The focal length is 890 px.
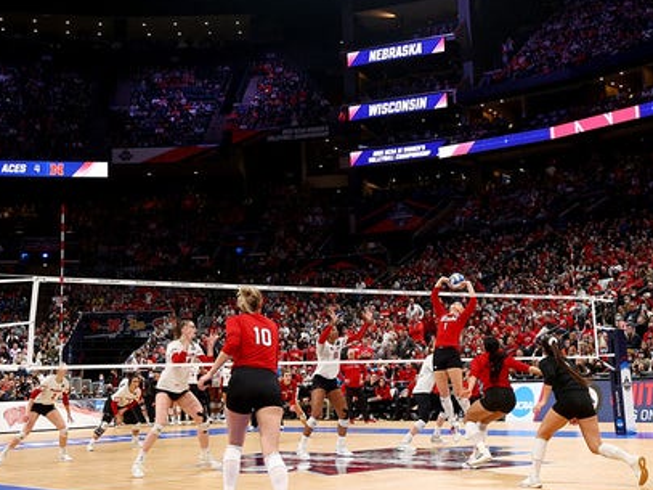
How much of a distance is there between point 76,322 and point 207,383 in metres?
32.5

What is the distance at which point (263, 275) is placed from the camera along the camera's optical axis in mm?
45689

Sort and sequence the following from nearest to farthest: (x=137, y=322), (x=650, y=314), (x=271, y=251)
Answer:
(x=650, y=314)
(x=137, y=322)
(x=271, y=251)

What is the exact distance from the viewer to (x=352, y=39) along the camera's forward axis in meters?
49.6

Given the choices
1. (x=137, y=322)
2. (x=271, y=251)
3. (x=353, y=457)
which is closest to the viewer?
(x=353, y=457)

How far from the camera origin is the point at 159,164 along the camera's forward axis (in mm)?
47909

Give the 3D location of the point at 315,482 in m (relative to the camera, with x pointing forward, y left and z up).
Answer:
(10.92, 0.14, -2.93)

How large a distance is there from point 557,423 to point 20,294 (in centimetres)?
3770

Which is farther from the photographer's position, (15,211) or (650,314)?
(15,211)

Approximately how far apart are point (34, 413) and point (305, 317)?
809 inches

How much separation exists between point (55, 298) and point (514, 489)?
33291mm

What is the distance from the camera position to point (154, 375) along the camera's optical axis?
27.6m

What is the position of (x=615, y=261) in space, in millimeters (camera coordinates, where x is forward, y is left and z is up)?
(32302, -10560, -587)

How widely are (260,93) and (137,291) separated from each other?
1420cm

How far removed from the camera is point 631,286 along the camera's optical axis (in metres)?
29.3

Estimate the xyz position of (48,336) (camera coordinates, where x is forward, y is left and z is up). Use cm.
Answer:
(3639, 1136, -374)

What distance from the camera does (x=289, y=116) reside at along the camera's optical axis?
47966 mm

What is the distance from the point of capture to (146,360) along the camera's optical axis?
3103cm

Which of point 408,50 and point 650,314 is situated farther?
point 408,50

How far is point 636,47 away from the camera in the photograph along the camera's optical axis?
37067mm

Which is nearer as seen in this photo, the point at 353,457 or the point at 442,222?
the point at 353,457

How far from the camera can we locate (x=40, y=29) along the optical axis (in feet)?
173

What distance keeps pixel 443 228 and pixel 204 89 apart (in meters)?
17.5
